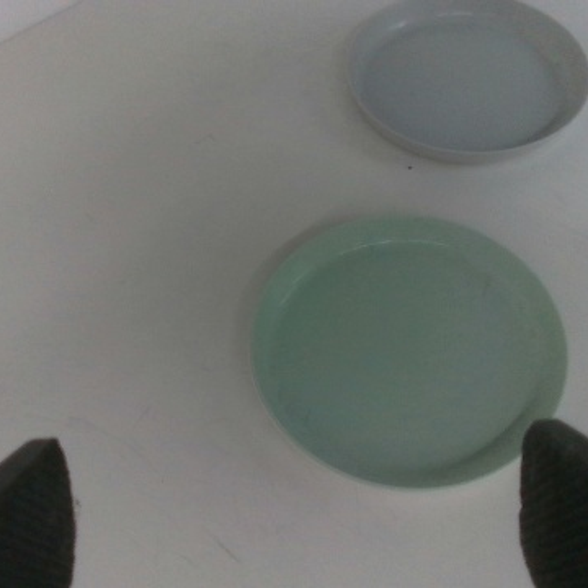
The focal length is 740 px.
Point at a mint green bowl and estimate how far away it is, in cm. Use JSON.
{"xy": [410, 347], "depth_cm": 47.9}
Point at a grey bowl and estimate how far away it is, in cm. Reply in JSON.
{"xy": [471, 77], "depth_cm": 64.1}
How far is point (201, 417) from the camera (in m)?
0.456
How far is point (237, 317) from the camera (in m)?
0.498
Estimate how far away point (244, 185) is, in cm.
58.0
